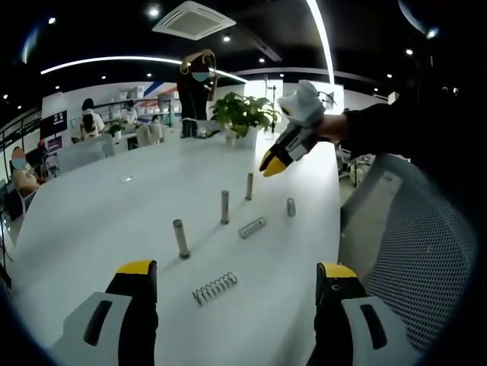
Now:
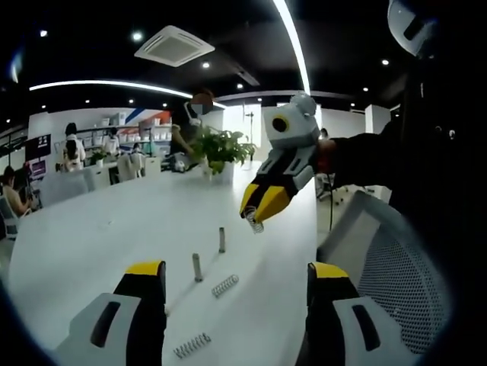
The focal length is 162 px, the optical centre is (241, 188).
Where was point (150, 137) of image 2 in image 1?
[169, 109]
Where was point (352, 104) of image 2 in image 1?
[376, 89]
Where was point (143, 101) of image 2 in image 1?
[162, 75]
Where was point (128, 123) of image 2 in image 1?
[146, 96]
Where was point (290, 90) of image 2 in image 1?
[313, 68]
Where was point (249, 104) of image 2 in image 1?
[271, 79]
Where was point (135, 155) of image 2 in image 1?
[155, 125]
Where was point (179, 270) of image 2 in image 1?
[205, 213]
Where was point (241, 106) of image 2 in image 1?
[263, 80]
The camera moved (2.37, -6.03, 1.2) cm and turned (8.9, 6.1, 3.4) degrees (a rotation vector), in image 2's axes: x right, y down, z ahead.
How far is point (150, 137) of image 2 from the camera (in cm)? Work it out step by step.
Match in image 1: (169, 109)
Lens distortion: too large to triangulate
Depth ≈ 358.0 cm
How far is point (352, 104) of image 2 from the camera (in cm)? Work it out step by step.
Match in image 1: (376, 89)
Lens distortion: too large to triangulate
Depth ≈ 407.9 cm
